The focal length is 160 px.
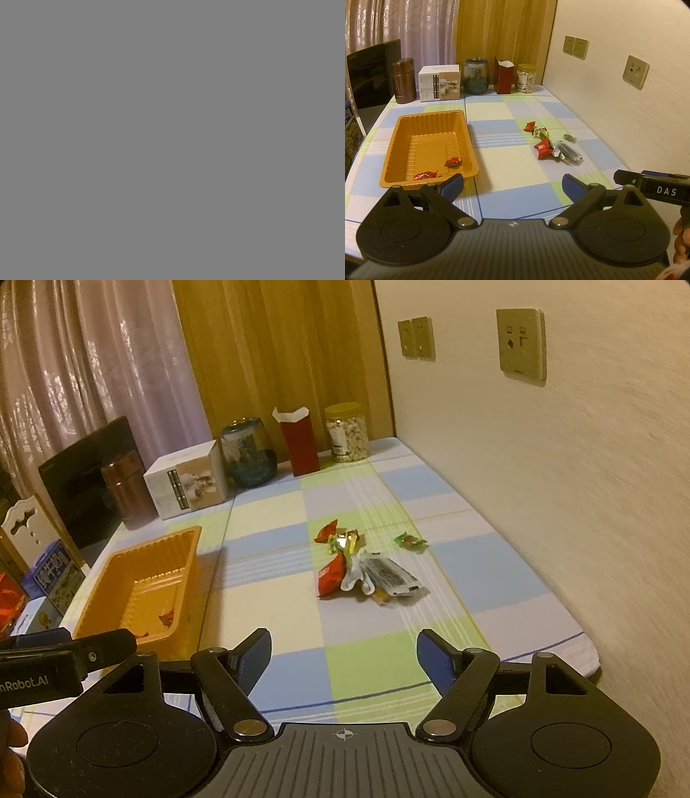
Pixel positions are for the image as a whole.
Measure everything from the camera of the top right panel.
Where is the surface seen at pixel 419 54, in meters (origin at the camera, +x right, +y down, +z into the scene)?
(-0.940, -0.829, 1.273)

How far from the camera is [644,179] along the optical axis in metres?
0.128

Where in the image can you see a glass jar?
(477, 77)

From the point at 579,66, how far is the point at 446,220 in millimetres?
735

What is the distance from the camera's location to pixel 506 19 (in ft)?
2.150

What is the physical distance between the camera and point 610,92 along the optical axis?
49.1 cm

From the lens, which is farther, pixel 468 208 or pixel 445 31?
pixel 445 31

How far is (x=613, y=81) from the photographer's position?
46.9 centimetres

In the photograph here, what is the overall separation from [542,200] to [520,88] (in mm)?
611

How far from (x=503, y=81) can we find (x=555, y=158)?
45.3cm

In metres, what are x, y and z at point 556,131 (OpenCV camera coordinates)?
(0.158, -0.017, 0.570)

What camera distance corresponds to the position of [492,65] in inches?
30.98

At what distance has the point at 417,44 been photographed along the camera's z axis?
1.200 metres

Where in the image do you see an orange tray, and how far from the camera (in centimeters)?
(399, 129), 37.4 centimeters

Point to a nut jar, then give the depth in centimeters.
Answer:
(525, 78), 77.0 centimeters

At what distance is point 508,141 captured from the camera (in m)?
0.494

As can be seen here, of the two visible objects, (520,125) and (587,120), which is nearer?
(520,125)

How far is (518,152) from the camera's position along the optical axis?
18.06 inches

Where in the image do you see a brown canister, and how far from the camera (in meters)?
(403, 81), 0.556 meters

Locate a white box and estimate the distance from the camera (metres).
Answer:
(439, 83), 0.610 metres

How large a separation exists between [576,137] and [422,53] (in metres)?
1.595

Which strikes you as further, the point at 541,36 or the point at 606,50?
the point at 541,36

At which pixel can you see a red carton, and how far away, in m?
[504,78], 0.716 m
